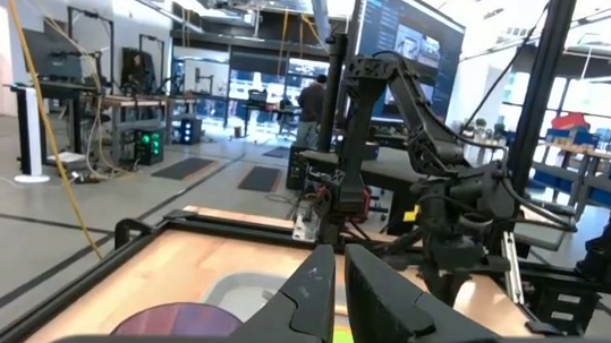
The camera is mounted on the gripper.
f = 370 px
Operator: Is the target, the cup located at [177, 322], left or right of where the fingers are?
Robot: Left, as far as I can tell.
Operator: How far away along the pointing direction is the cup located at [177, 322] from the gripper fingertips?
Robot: Looks like 12.8 centimetres.
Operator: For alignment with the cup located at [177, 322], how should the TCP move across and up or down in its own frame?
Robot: Shift 10.4 centimetres to the left and 12.2 centimetres down.
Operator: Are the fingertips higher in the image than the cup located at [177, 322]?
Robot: Yes.
